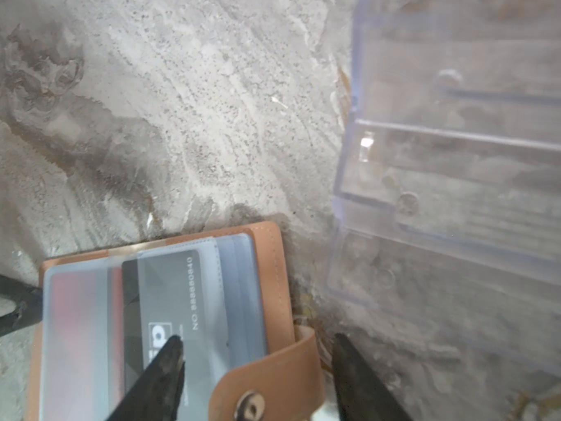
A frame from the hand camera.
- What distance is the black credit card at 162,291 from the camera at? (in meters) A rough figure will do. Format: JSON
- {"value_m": 0.13}
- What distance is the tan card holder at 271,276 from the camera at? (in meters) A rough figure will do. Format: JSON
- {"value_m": 0.12}
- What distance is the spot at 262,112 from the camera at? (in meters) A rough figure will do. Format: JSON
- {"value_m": 0.13}
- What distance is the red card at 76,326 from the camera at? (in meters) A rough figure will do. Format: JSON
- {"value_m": 0.14}
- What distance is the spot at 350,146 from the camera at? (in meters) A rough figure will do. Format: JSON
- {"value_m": 0.12}
